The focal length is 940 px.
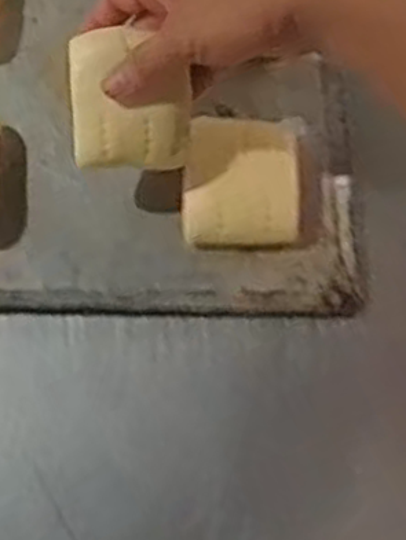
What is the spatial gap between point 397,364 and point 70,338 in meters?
0.19

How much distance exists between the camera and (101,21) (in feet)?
1.72

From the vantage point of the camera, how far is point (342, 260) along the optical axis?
1.905 feet

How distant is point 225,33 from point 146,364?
207 mm

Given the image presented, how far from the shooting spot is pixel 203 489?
1.819 feet

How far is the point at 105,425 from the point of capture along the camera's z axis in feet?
1.83

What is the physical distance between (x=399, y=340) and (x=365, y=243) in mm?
60

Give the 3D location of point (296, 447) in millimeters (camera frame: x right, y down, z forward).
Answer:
(52, 99, 565)

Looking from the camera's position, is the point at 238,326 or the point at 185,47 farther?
the point at 238,326

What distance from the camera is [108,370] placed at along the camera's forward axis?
0.56m

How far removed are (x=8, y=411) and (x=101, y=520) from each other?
3.12 inches

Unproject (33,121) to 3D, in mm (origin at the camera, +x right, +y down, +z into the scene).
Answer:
(-109, -95, 595)

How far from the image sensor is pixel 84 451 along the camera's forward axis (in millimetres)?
555

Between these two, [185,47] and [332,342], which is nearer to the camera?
[185,47]

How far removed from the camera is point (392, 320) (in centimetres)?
58.7

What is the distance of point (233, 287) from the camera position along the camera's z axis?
577 millimetres

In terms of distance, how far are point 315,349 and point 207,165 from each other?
0.412ft

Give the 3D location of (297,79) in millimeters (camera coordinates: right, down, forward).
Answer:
(61, -123, 604)

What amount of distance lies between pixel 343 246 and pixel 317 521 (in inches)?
6.15

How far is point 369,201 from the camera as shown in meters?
0.60
